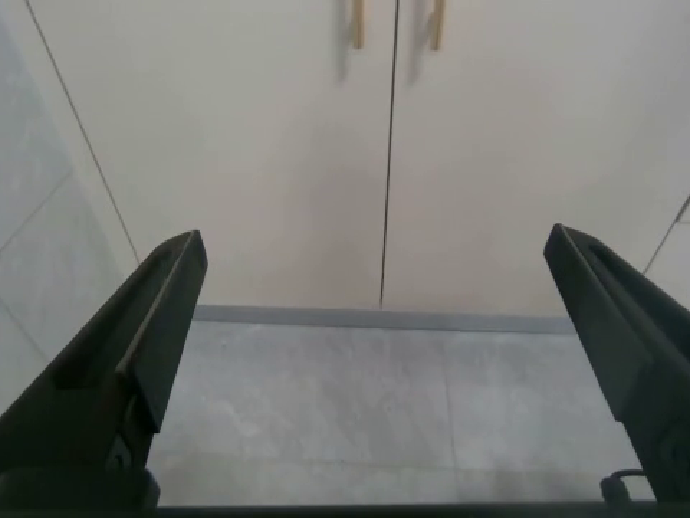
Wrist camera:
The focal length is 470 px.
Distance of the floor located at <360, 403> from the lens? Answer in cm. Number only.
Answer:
77.4
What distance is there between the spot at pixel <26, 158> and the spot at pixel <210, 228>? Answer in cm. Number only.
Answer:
23.6
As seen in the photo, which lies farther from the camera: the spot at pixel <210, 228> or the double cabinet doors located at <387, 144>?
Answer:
spot at pixel <210, 228>
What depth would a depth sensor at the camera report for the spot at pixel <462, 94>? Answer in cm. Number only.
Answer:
53.5
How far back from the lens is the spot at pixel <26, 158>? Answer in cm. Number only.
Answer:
53.5
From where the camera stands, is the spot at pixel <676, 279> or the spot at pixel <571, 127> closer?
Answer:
spot at pixel <571, 127>
